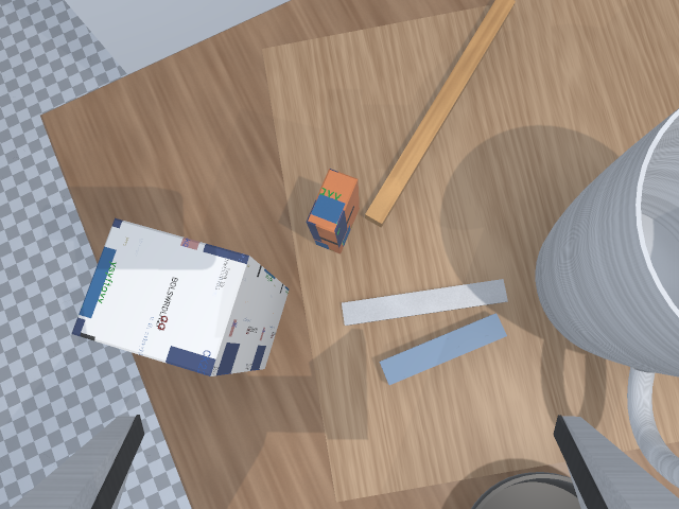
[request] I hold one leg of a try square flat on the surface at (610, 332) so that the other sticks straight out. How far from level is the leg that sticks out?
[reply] About 2°
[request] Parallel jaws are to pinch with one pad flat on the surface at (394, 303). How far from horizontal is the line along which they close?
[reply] About 90°
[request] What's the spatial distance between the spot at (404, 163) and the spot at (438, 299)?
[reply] About 3.0 inches
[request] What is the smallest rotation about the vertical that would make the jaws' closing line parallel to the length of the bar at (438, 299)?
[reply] About 8°
